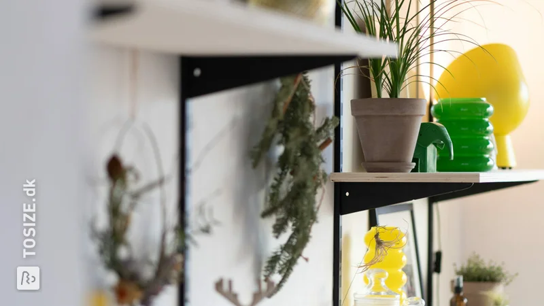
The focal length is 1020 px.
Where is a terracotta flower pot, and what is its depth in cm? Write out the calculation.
Position in the image: (388, 132)
Endpoints: (387, 171), (389, 98)
Apparent span = √((389 - 387)² + (171 - 98)²) = 73 px
True span ≈ 14.3 cm
Distance = focal length × true span / apparent span = 1020 × 14.3 / 73 = 199.8 cm
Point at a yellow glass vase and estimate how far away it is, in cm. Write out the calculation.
Position in the image: (390, 257)
Endpoints: (380, 226), (402, 304)
Apparent span = √((402 - 380)² + (304 - 226)²) = 81 px
True span ≈ 17.2 cm
Distance = focal length × true span / apparent span = 1020 × 17.2 / 81 = 216.6 cm
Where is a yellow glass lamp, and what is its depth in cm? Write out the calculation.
Position in the image: (493, 87)
Endpoints: (471, 50), (515, 166)
Apparent span = √((515 - 471)² + (166 - 50)²) = 124 px
True span ≈ 31.8 cm
Distance = focal length × true span / apparent span = 1020 × 31.8 / 124 = 261.6 cm
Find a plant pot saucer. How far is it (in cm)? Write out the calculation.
Position in the image: (389, 166)
Endpoints: (362, 166), (414, 166)
Apparent span = 414 - 362 = 52 px
True span ≈ 10.2 cm
Distance = focal length × true span / apparent span = 1020 × 10.2 / 52 = 200.1 cm
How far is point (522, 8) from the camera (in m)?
3.313
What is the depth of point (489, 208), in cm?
336.1
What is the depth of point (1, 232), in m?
1.357
